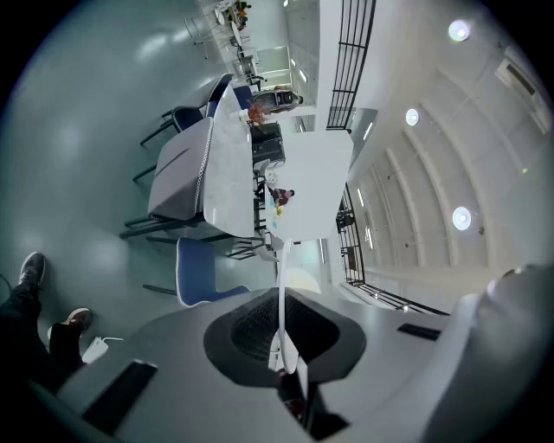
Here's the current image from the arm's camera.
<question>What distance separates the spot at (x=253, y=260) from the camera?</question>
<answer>Its depth is about 3220mm.</answer>
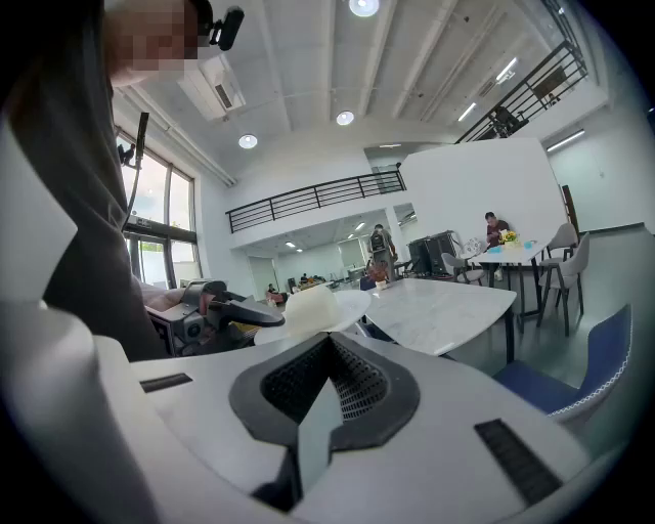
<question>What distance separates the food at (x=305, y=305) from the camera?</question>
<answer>Its depth is about 179mm.</answer>
